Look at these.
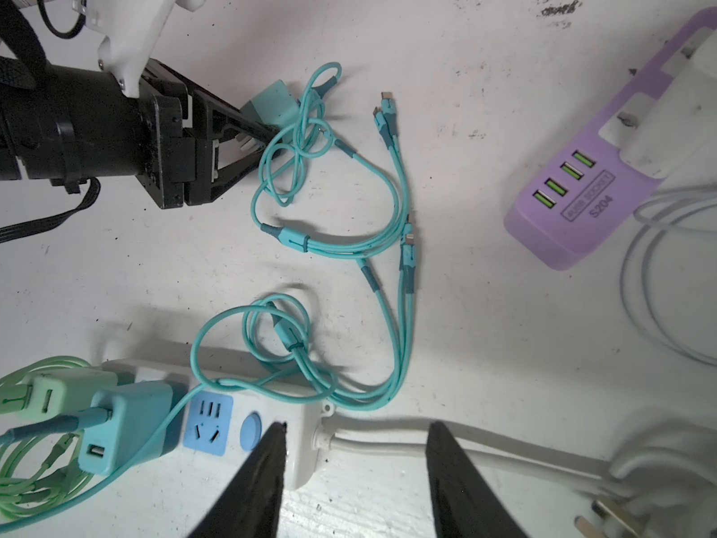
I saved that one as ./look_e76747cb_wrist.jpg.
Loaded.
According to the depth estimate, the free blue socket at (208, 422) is 20cm from the camera.
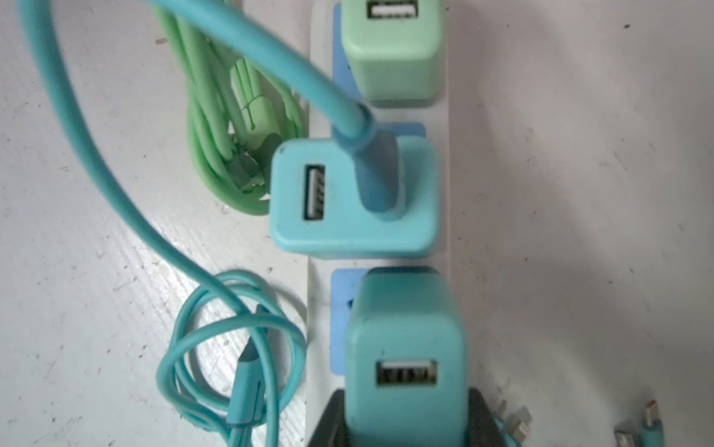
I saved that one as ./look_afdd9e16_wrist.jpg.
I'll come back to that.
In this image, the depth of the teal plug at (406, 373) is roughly 8cm.
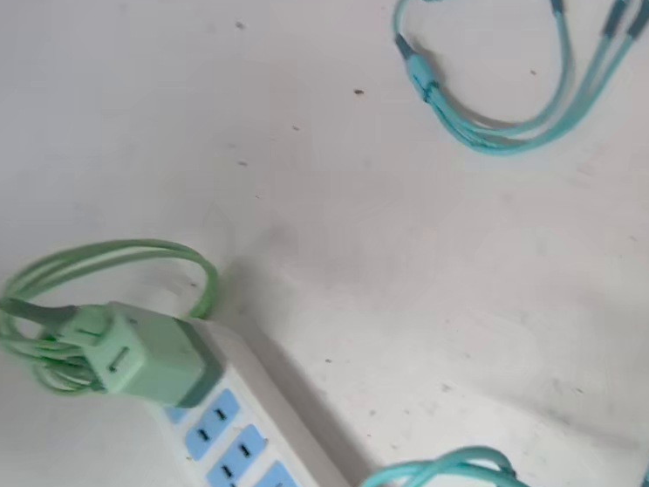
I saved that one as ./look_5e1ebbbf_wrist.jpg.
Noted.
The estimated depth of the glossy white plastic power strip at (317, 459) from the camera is 29cm.
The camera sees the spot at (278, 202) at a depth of 38cm.
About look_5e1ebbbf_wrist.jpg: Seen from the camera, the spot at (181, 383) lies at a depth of 31cm.
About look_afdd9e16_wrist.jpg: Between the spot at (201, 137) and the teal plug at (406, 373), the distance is 8cm.
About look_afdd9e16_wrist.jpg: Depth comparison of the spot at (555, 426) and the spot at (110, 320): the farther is the spot at (110, 320).
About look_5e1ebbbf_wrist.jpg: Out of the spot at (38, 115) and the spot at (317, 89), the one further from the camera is the spot at (38, 115).
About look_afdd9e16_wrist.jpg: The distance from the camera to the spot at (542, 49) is 15cm.
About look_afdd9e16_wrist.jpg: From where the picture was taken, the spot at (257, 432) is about 17cm away.
